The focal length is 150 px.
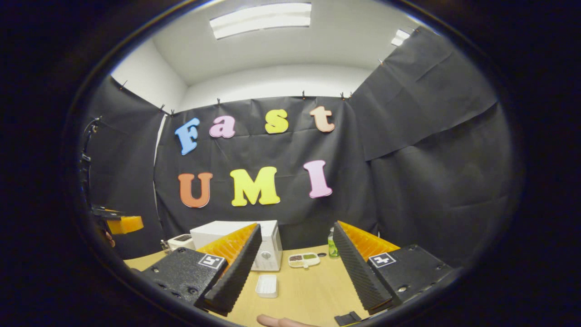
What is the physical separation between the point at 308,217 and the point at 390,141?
82.1cm

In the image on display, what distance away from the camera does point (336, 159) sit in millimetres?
1084

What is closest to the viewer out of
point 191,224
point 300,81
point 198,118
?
point 191,224

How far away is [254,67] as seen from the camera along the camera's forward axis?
1.929 m

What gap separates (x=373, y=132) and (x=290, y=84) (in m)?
1.473

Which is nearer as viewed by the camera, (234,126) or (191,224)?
(191,224)

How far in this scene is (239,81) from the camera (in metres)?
1.807

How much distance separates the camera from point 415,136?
22.69 inches

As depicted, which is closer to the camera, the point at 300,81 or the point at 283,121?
the point at 283,121

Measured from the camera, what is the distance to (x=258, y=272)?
20.12 inches

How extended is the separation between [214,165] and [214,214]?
42.9cm

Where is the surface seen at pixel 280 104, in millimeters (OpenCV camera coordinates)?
(-108, -646, 1224)

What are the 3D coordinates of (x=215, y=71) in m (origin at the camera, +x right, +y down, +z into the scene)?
(-1.356, -1.907, 1.761)

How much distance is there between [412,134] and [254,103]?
4.223ft

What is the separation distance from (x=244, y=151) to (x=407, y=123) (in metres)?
1.172

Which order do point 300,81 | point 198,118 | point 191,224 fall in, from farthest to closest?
point 300,81
point 198,118
point 191,224

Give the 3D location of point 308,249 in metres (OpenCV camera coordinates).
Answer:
(0.110, 0.619, 0.803)

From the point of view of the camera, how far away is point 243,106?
1192 millimetres

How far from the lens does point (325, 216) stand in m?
0.985

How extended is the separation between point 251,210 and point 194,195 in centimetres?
47.7

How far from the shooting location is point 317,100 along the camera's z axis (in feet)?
4.141

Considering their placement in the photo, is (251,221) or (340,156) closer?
(251,221)

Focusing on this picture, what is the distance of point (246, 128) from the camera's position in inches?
45.39
